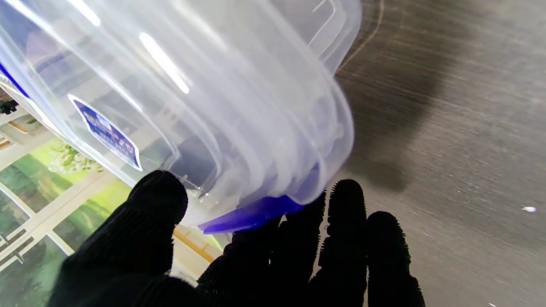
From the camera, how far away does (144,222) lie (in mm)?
66

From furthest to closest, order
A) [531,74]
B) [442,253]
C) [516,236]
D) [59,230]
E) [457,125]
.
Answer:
[59,230] > [442,253] > [516,236] > [457,125] > [531,74]

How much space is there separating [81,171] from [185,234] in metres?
0.372

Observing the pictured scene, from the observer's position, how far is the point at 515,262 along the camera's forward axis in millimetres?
127

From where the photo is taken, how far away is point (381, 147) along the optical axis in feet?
0.394

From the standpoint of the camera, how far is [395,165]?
124mm

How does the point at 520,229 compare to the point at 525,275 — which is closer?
the point at 520,229

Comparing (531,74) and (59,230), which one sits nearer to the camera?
(531,74)

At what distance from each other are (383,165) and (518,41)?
7.3cm

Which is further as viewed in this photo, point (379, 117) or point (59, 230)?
point (59, 230)

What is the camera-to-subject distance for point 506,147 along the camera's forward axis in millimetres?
87

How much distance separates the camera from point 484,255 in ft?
0.450

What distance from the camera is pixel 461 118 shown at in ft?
0.290

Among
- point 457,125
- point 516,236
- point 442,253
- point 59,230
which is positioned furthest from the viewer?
point 59,230

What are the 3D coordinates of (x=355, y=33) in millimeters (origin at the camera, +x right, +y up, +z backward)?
(33, 47, -85)

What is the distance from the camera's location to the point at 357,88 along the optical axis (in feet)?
0.338

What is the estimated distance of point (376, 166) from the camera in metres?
0.132

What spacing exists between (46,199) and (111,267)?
2.385 feet

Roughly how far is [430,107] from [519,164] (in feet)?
0.133

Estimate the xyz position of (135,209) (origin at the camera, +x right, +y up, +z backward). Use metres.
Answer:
(-0.038, -0.014, -0.068)

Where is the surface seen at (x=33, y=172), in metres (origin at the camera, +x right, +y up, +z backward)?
(-0.642, -0.027, -0.631)

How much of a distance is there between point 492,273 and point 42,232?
0.743 metres
